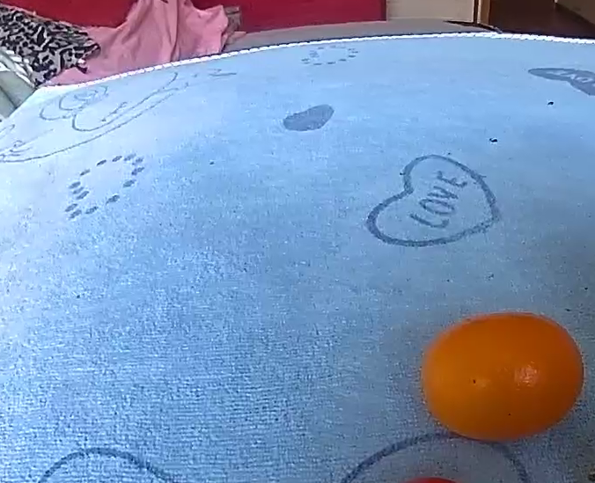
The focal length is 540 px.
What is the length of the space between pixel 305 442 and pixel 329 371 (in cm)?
2.7

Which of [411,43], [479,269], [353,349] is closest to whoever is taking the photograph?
[353,349]

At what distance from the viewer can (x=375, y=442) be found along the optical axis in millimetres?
144

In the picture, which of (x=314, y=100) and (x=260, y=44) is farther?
(x=260, y=44)

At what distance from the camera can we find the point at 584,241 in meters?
0.208

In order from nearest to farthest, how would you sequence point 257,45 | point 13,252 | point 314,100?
1. point 13,252
2. point 314,100
3. point 257,45

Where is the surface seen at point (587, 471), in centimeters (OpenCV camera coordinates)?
(7.9, 6.2, 12.3)

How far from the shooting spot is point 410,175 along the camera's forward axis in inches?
10.49

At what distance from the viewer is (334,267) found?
0.697 feet

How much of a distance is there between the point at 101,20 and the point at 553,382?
5.616 ft

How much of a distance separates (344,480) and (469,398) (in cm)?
4.2

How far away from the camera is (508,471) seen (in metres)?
0.129

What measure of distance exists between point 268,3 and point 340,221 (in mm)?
2962

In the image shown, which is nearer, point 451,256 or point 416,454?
point 416,454

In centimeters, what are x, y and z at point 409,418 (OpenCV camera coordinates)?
(3.2, 5.1, 14.9)

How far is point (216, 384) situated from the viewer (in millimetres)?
172

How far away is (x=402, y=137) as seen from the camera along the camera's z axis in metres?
0.304

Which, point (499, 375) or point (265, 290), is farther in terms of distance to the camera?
point (265, 290)

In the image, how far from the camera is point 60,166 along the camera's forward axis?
1.132ft

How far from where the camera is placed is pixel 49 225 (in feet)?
0.919

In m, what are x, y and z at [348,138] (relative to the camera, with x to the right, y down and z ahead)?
(0.027, -0.060, 0.310)

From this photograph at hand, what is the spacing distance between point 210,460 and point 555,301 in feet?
0.433

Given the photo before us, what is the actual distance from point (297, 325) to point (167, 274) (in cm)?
6.7
